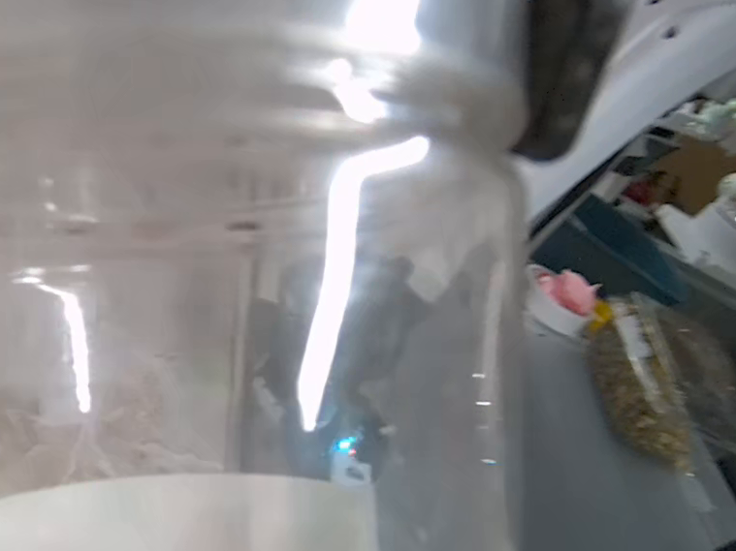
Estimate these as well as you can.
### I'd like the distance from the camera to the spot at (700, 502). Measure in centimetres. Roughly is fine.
Around 74 centimetres.

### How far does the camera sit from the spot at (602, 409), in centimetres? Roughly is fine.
Maybe 77 centimetres.

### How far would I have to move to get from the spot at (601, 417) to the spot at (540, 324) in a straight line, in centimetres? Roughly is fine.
About 12 centimetres, straight-line.

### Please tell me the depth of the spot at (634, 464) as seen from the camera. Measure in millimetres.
I'd say 723 millimetres.

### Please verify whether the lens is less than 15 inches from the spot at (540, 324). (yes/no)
no

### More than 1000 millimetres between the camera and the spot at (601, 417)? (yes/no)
no

